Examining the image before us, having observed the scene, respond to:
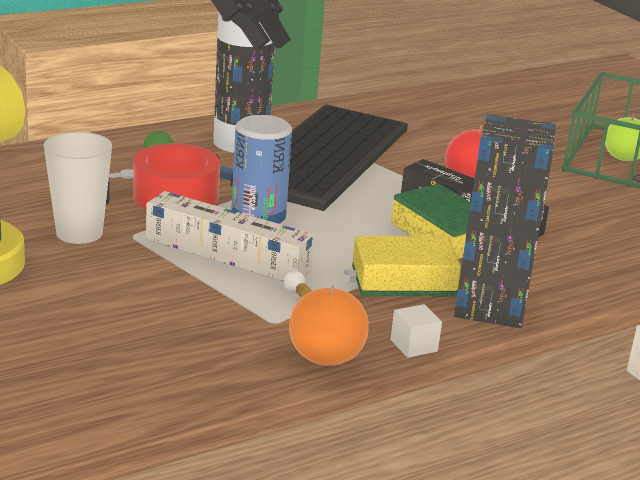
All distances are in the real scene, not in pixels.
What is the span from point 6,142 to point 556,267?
229.6 centimetres

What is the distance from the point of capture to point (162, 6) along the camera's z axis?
3.530 metres

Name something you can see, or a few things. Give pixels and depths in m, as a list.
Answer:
- sponge [405, 266]: 1.321 m
- bulb [296, 283]: 1.310 m

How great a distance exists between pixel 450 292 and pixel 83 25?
2.229m

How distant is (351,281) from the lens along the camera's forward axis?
53.36 inches

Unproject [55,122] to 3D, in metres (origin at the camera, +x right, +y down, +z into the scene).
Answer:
(-0.698, -0.310, 3.232)

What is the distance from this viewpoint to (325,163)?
1594mm

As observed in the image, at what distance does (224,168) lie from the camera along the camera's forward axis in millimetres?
1576

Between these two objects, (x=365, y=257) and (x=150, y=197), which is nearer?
(x=365, y=257)

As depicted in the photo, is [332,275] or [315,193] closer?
[332,275]

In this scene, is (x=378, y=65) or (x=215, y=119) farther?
(x=378, y=65)

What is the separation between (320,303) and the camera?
1.178 m

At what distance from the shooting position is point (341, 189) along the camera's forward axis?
5.070ft

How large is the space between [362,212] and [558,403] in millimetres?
1307

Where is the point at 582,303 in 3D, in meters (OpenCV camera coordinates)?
(0.291, 0.070, 1.357)

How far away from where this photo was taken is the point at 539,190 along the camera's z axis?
1.225m

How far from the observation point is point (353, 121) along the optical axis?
5.682 ft

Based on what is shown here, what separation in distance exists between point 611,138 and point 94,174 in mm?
746
